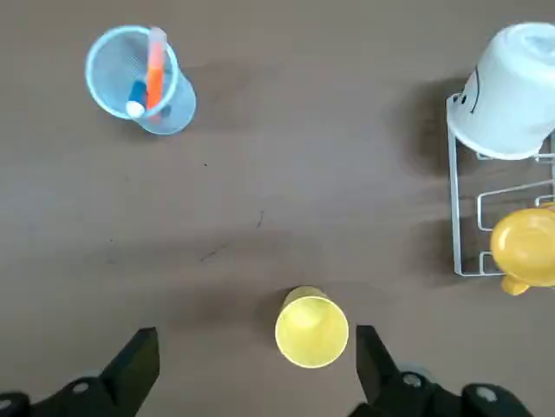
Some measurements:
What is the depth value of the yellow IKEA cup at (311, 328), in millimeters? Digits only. 396
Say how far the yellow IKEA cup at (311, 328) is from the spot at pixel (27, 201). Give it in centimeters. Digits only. 39
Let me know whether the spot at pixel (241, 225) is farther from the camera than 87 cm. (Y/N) N
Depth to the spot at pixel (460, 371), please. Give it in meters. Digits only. 0.43
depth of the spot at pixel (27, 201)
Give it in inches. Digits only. 17
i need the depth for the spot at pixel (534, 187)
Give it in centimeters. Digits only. 42
